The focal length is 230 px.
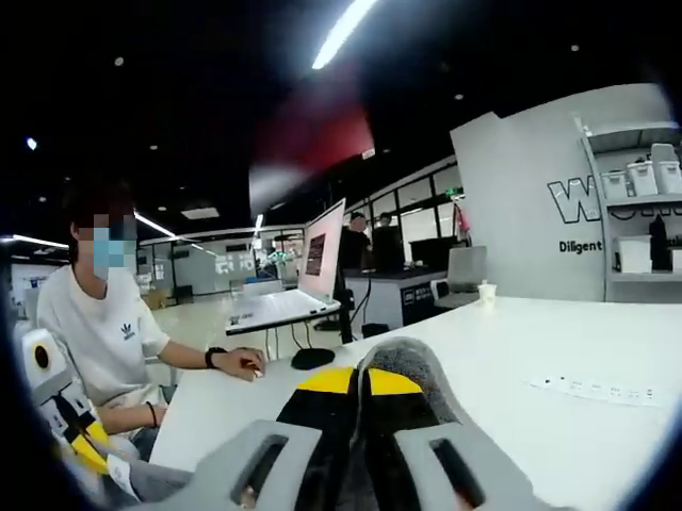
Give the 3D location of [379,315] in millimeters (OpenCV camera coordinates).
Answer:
(303, 553, 2410)

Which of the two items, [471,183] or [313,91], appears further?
[471,183]

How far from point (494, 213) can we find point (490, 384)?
242.9 cm

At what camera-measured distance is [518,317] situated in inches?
22.36

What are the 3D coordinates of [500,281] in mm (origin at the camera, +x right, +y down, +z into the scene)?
(1660, 184, 2130)

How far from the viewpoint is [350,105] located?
1.332 feet

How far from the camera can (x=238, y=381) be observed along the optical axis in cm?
38.9

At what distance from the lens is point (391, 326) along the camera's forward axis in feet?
7.476

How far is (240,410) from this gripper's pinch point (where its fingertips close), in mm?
320

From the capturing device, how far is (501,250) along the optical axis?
2109 mm

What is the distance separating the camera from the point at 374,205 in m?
5.164

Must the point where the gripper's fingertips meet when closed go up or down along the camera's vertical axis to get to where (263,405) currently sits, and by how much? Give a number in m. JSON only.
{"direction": "down", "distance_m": 0.187}

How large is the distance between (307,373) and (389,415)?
0.431 m

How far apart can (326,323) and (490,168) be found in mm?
2935

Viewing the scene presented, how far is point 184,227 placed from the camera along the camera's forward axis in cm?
477.9

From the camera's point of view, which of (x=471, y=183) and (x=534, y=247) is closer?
(x=534, y=247)

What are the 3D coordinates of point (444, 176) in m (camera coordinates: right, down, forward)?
(1.569, -1.510, 3.375)

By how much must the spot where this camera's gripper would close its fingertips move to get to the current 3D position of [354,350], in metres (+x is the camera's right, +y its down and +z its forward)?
(-0.006, 0.164, 0.421)

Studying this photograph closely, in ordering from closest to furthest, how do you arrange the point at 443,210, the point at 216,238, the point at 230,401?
the point at 230,401 < the point at 443,210 < the point at 216,238

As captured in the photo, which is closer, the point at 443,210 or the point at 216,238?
the point at 443,210

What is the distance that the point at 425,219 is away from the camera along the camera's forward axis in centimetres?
393.6

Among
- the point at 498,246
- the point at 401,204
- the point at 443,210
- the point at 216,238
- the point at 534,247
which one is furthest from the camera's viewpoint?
the point at 216,238

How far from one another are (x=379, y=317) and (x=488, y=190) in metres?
1.945

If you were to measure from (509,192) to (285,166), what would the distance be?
2.411 m

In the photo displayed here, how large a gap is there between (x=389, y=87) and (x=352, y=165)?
7.262 ft

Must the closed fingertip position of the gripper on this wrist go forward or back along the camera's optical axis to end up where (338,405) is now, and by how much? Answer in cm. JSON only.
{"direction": "back", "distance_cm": 5.6}

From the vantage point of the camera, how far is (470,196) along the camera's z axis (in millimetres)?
2372
